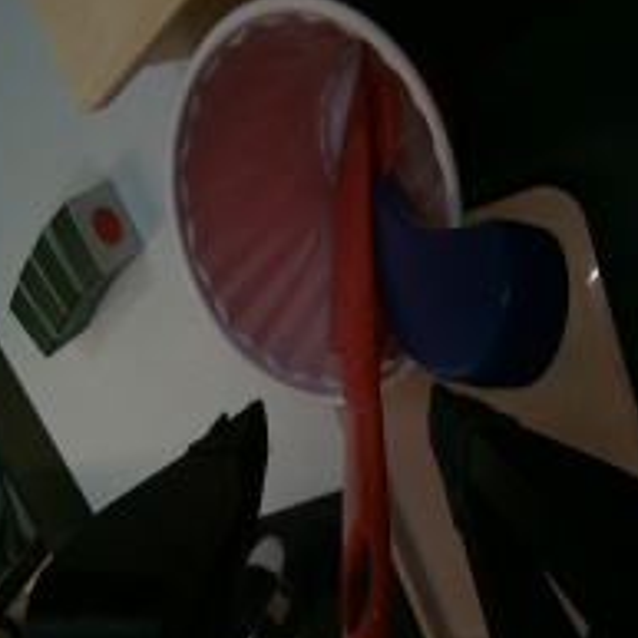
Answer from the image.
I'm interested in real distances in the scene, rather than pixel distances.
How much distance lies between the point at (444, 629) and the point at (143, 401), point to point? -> 0.232 meters or so.
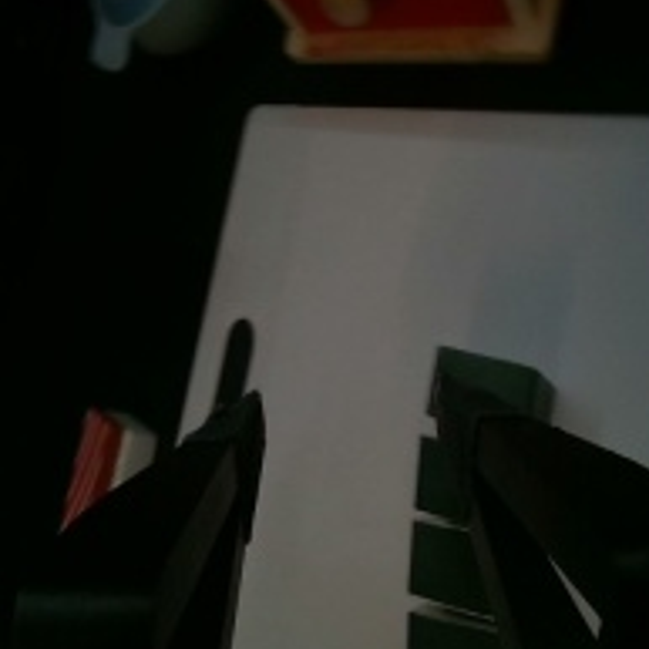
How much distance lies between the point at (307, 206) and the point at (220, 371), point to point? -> 0.079 meters or so.
